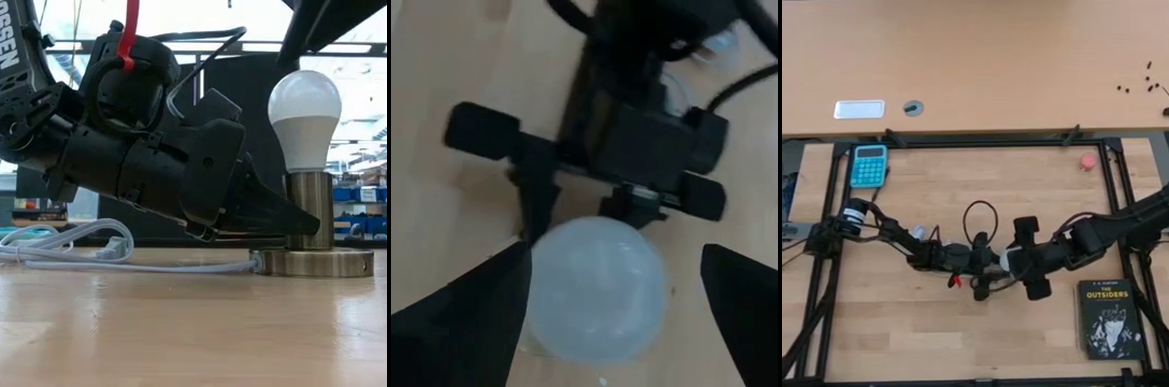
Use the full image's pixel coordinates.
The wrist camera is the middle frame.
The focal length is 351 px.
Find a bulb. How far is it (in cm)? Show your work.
Pixel: (594, 284)
Edge pixels: (592, 362), (604, 217)
Apparent size = sqrt((604 - 592)^2 + (362 - 217)^2) = 145 px
True size: about 6.7 cm
Distance from the camera = focal length * true size / apparent size = 351 * 6.7 / 145 = 16.2 cm
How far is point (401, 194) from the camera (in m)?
0.262
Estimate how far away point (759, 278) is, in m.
0.078
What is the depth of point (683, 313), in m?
0.300
